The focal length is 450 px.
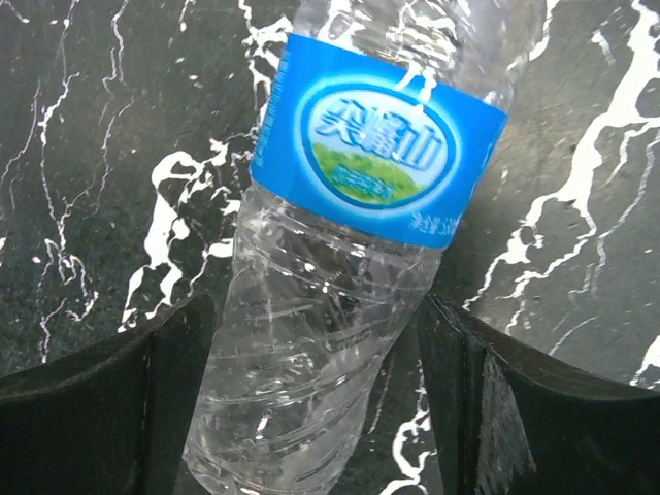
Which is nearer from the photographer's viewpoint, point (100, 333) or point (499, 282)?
point (499, 282)

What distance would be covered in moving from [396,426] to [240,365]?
8.0cm

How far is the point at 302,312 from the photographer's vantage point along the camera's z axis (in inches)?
5.42

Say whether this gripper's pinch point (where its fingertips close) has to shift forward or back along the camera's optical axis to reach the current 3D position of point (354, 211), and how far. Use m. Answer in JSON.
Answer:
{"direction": "back", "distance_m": 0.037}

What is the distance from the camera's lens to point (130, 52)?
171mm

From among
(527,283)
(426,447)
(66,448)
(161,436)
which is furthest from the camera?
(426,447)

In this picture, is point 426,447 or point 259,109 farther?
point 426,447

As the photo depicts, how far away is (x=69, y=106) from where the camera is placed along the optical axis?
181mm

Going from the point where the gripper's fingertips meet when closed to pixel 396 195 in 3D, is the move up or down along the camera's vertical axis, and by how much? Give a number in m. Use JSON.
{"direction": "up", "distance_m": 0.032}

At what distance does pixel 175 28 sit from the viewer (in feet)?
0.54

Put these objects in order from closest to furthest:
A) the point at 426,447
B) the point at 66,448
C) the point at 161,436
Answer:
the point at 66,448
the point at 161,436
the point at 426,447

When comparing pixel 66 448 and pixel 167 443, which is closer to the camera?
pixel 66 448

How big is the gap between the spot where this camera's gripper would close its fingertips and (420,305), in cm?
3.6

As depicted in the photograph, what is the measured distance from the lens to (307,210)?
11.7 centimetres

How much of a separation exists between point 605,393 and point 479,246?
0.340 ft

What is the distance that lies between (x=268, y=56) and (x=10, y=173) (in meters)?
0.12

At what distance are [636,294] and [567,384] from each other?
0.371ft

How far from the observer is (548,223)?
0.16 m

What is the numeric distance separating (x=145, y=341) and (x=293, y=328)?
52 mm

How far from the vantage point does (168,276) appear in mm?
192

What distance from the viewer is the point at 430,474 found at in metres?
0.19

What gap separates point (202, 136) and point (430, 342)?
11.4 centimetres

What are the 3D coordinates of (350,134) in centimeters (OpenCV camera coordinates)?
(0.5, -2.7, 10.6)

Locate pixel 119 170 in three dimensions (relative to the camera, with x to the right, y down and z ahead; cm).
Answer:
(-8.6, -3.1, 18.4)

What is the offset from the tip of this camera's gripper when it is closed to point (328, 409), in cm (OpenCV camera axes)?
(0.5, 3.8, 0.5)

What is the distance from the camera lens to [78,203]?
191 mm

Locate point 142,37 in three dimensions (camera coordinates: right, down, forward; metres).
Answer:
(-0.070, -0.079, 0.168)
